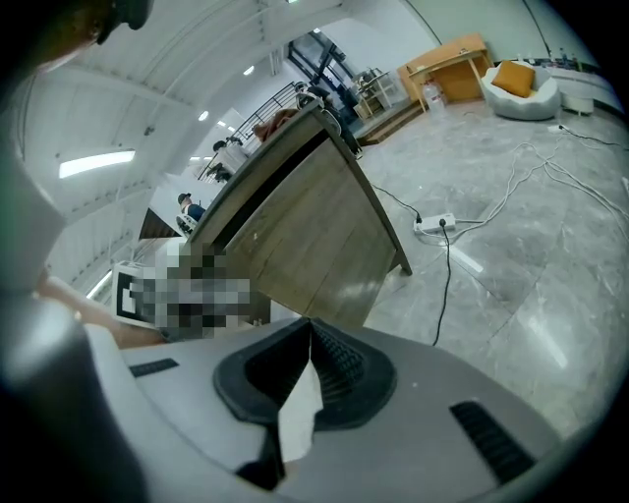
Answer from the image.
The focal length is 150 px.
I'm checking: pixel (303, 195) further than 14 centimetres from the camera? Answer yes or no.
yes

Depth estimate for pixel (383, 160), please. Give it in cm. Tell me briefly.
About 158.7 centimetres from the camera.

checking depth order, pixel (354, 193) or pixel (401, 176) nearer the camera? Tell me briefly.
Closer: pixel (354, 193)

